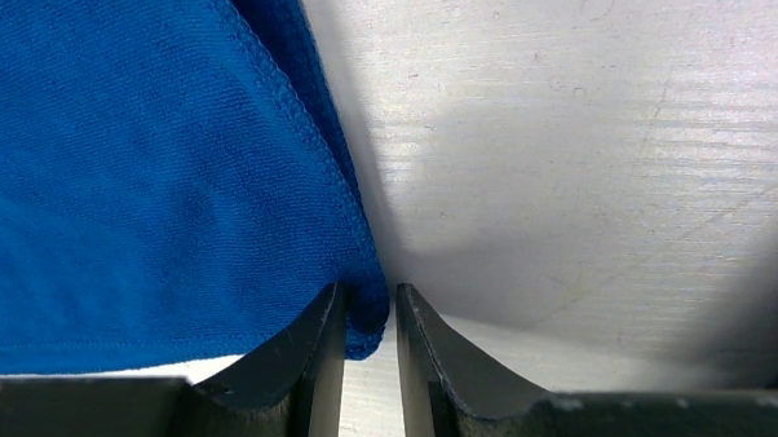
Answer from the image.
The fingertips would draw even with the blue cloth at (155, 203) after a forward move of 1.1 inches.
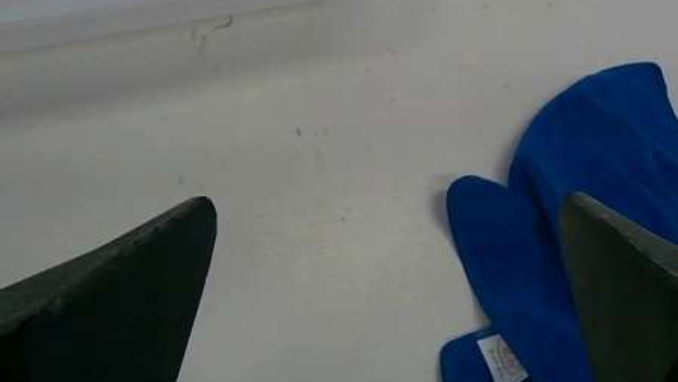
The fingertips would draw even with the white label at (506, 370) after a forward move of 1.5 inches.
